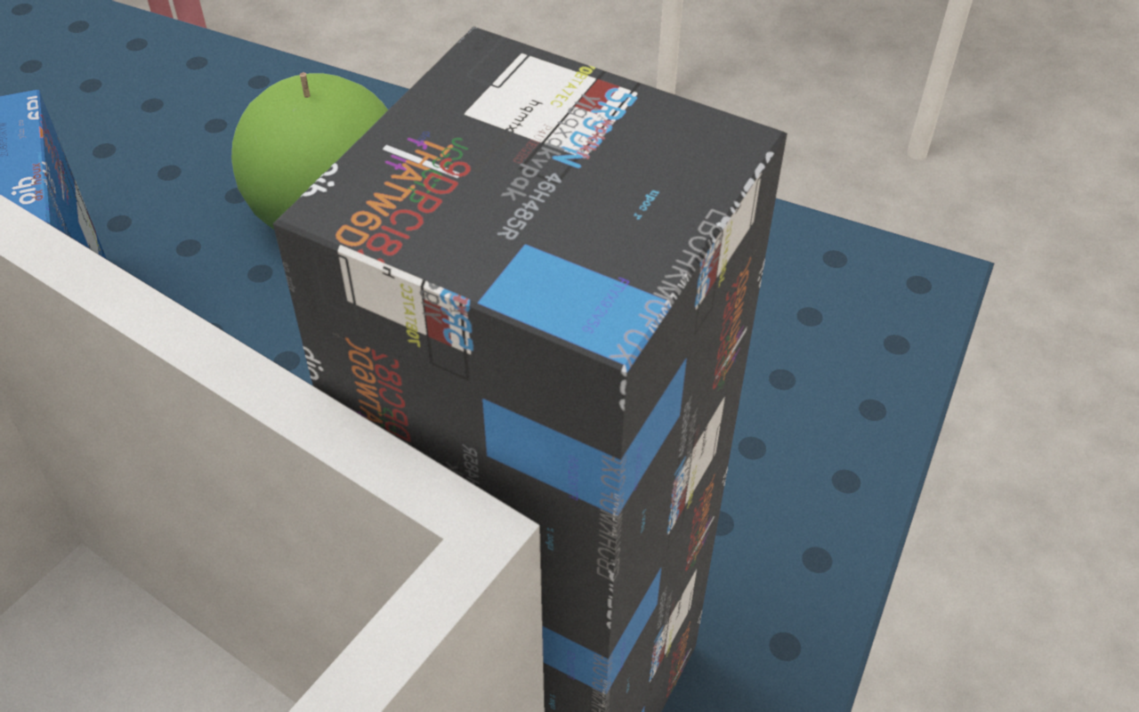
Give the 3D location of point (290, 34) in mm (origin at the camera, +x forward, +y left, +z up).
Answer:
(1965, 443, 511)

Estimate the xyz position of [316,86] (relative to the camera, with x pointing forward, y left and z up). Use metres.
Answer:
(0.487, 0.100, 0.106)

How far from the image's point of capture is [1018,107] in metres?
1.86

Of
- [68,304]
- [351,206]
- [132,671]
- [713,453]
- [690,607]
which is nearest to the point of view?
[351,206]

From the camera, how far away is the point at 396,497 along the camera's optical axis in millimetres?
236

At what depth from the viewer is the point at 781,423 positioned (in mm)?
461

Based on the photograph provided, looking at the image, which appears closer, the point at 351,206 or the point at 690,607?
the point at 351,206

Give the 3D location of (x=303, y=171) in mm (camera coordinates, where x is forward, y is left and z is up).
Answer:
(474, 102, 71)

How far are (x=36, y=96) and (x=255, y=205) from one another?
88 mm

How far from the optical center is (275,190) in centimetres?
47.9

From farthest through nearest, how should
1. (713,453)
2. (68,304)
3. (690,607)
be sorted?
(690,607) > (713,453) > (68,304)

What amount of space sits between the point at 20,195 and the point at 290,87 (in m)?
0.12

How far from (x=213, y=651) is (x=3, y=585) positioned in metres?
0.07

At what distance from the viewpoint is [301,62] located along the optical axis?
600 mm

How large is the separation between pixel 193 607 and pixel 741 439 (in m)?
0.20

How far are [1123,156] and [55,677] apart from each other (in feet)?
5.71

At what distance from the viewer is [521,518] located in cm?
23.3

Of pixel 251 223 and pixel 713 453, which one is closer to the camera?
pixel 713 453

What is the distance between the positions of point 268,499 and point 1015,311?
4.803 feet

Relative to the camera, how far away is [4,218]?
11.22 inches

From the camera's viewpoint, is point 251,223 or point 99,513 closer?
point 99,513

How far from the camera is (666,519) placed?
0.28 m

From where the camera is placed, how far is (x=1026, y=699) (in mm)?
1249
